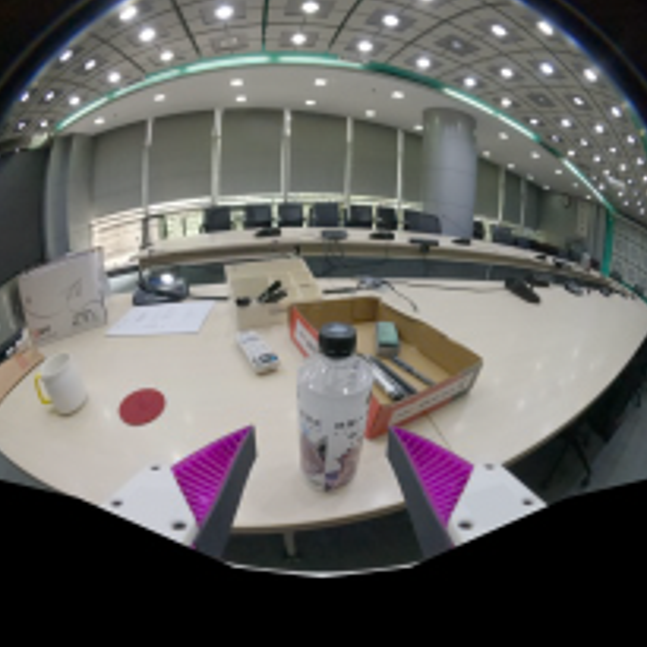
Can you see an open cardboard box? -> Yes
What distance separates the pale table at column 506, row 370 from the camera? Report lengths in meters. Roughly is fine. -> Roughly 0.5 m from the viewpoint.
